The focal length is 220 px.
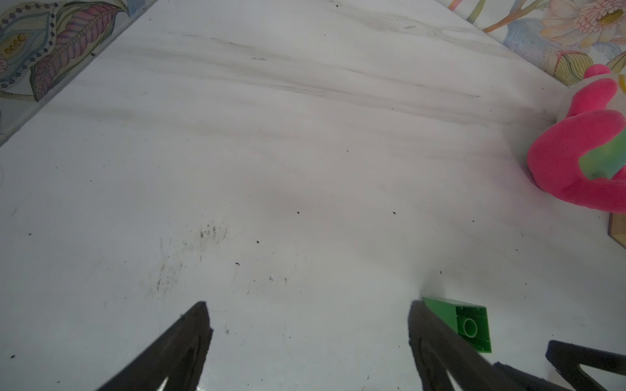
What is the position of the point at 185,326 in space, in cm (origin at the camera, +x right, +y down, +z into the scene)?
(-4.5, 4.6, 7.9)

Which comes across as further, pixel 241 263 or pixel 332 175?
pixel 332 175

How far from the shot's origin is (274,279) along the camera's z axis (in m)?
0.191

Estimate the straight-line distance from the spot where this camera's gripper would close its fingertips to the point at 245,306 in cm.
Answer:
10.9

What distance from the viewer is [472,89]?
30.8cm

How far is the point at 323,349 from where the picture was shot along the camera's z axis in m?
0.185

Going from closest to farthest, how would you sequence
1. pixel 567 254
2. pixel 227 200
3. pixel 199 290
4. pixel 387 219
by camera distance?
1. pixel 199 290
2. pixel 227 200
3. pixel 387 219
4. pixel 567 254

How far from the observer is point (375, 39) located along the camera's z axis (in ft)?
0.961

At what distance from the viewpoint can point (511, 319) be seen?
0.227 m

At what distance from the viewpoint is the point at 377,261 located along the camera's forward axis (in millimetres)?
214

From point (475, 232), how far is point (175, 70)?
1.178ft

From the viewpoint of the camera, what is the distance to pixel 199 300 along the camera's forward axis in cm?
17.7

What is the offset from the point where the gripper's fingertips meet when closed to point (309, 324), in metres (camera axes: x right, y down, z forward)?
(0.000, 0.057, 0.093)

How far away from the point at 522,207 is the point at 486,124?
10.8 cm

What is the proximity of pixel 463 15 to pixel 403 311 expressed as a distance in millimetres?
456

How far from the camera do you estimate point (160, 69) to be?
22.0cm

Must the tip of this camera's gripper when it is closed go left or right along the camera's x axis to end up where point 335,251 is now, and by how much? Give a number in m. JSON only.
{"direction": "right", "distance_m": 0.024}

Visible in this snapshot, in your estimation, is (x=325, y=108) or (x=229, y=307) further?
(x=325, y=108)

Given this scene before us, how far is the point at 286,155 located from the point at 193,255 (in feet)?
0.389

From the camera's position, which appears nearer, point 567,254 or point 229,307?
point 229,307

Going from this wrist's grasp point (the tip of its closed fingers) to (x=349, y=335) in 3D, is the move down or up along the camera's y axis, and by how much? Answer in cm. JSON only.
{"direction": "down", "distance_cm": 6.8}

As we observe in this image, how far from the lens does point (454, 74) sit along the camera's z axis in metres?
0.308

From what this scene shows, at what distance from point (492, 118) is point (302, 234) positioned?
0.305 metres

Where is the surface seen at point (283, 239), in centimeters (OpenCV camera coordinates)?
(-2.5, 4.2, 20.1)

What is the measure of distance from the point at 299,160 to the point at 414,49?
0.233 meters

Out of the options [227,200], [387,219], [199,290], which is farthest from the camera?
[387,219]

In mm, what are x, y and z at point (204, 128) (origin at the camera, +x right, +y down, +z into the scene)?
(-103, -57, 213)
